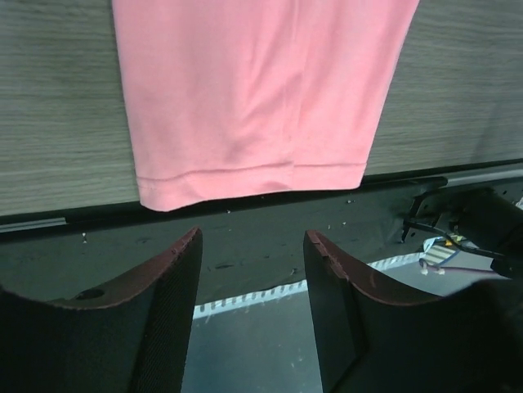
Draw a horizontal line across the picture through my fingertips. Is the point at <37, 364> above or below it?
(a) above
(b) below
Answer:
b
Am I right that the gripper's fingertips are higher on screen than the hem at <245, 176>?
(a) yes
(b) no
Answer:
b
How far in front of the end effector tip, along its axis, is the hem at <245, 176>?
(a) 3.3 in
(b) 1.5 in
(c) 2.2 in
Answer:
a
